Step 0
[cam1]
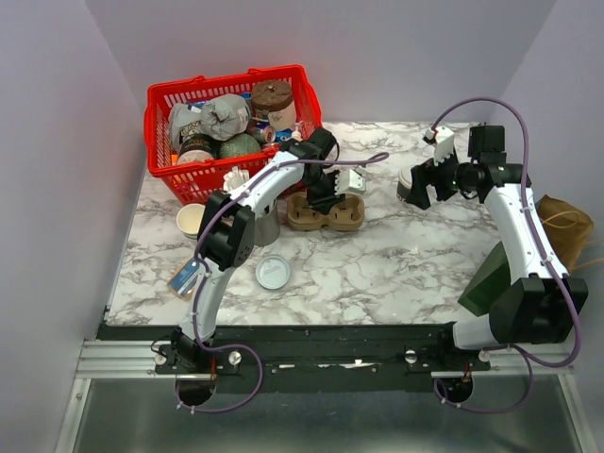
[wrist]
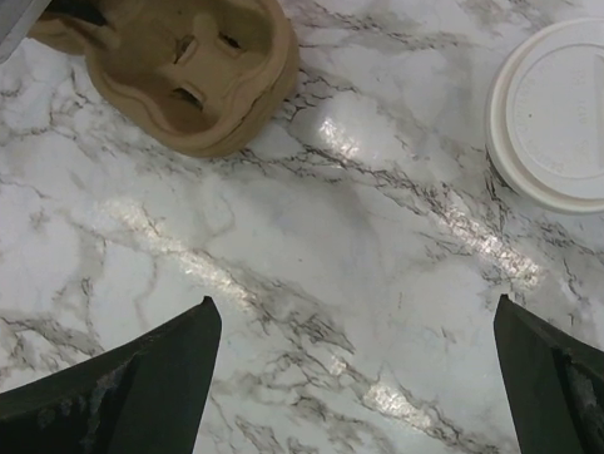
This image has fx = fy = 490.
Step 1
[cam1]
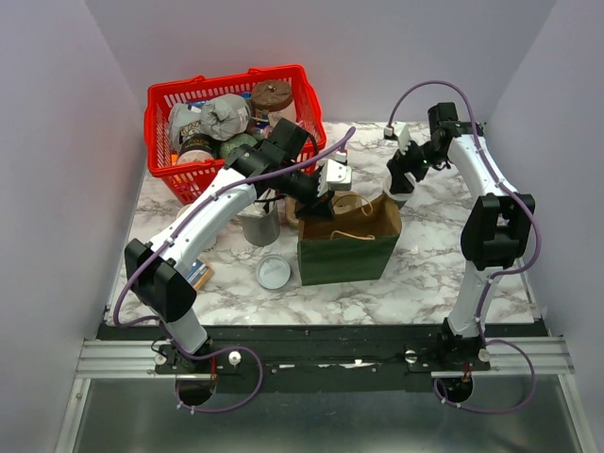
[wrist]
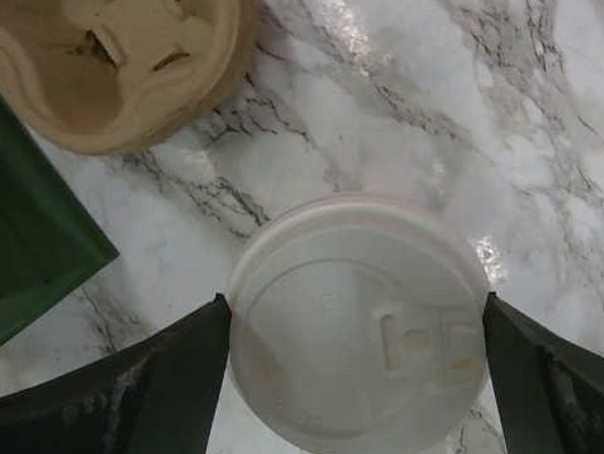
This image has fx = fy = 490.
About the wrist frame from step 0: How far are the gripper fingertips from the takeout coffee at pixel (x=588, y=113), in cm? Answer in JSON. {"value_cm": 14.5}
